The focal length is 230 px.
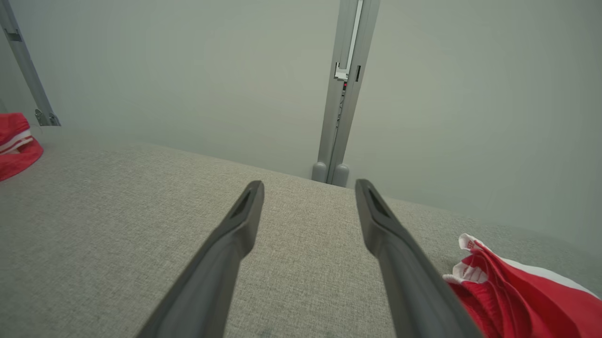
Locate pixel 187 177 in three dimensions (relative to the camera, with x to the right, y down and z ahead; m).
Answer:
(-0.158, 0.015, 0.321)

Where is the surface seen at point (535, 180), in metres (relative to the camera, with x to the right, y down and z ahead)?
(0.547, 0.032, 0.519)

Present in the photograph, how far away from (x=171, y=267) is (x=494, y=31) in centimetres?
60.1

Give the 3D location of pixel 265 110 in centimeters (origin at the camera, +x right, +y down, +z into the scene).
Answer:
(-8.7, -14.0, 56.8)

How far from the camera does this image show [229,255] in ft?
0.239

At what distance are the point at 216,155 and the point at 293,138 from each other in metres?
0.238

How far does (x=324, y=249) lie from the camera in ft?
0.772

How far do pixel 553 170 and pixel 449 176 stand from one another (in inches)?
8.46

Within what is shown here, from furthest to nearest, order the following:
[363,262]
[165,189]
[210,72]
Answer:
[210,72]
[165,189]
[363,262]

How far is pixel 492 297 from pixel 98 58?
0.864 meters

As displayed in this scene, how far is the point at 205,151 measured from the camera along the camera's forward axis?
26.18 inches

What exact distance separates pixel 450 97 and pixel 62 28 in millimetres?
942

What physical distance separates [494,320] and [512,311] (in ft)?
0.050

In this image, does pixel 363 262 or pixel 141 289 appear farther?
pixel 363 262

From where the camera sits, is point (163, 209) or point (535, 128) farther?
point (535, 128)

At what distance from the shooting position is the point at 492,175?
0.540 m

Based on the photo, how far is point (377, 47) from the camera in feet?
1.506

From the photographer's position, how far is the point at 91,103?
649mm

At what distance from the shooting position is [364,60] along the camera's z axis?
18.74 inches

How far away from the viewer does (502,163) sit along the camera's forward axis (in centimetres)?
51.8

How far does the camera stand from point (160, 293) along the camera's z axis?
0.564 ft

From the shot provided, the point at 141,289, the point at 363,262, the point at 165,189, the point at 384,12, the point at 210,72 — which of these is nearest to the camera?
the point at 141,289
